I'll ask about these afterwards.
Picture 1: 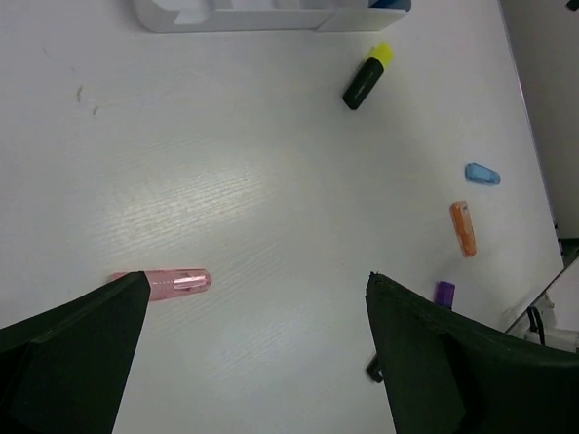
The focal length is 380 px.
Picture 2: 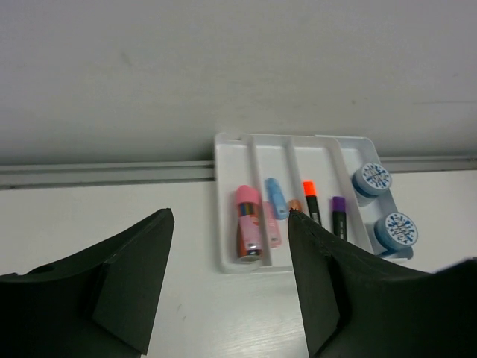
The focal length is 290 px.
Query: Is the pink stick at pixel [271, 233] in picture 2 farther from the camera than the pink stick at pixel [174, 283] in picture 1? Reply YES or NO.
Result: YES
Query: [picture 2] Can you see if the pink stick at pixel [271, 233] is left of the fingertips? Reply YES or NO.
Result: NO
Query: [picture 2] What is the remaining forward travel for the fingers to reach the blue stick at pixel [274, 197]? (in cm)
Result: 24.6
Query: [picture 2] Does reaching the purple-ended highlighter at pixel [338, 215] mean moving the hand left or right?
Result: right
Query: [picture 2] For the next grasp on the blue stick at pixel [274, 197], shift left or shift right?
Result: right
